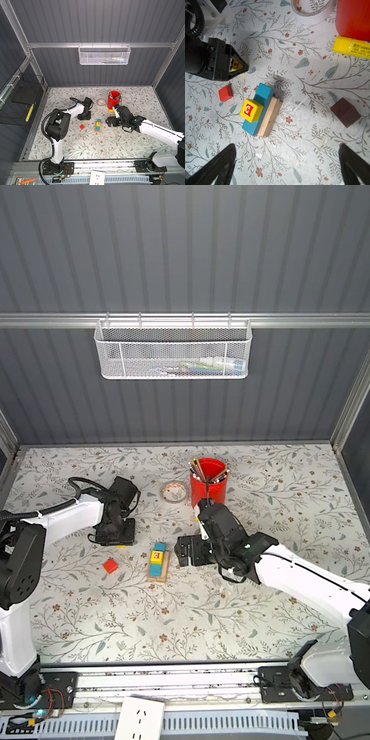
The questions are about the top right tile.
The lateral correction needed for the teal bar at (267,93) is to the left.
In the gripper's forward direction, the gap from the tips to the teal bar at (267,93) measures 4 inches.
